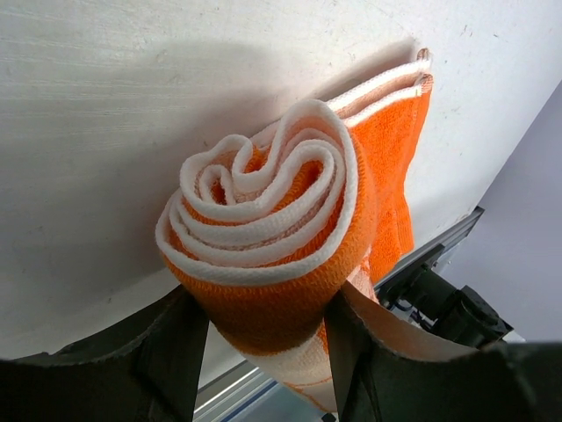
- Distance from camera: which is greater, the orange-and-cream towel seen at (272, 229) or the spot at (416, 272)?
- the spot at (416, 272)
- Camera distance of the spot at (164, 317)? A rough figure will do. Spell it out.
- nine centimetres
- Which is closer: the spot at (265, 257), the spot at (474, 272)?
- the spot at (265, 257)
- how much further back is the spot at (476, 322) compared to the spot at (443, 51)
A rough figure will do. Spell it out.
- twenty-three centimetres
